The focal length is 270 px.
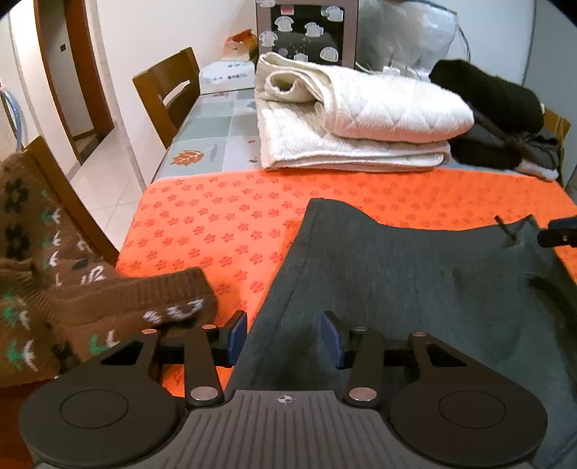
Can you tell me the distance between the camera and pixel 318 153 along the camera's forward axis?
29.0 centimetres

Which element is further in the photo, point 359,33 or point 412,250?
point 359,33

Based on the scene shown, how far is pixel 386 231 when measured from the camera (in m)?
0.235

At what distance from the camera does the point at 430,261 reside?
8.42 inches

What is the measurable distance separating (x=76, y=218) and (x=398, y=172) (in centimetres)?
45.4

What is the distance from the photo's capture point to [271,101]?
34.1cm

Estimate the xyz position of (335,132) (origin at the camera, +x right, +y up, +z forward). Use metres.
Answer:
(0.056, 0.134, 0.282)

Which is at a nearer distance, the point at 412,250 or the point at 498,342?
the point at 498,342

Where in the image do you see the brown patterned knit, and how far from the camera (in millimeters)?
[119, 299], 158 millimeters

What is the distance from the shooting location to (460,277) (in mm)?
201

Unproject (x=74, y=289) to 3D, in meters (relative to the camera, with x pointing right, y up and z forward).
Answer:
(-0.183, -0.034, 0.178)

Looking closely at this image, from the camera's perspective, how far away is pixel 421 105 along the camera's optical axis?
26.0 centimetres

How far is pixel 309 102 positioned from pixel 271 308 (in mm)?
291

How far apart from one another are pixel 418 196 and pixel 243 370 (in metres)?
0.271

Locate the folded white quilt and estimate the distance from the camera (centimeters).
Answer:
(353, 118), 26.2 centimeters

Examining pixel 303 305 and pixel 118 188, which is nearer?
pixel 303 305

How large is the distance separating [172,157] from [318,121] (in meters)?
0.213

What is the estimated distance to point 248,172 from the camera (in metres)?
0.319

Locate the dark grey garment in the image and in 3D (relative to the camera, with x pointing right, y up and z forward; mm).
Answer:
(414, 281), at (104, -26, 200)

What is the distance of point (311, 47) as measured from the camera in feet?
1.856

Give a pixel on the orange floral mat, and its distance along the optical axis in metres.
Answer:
(216, 223), 0.263 metres
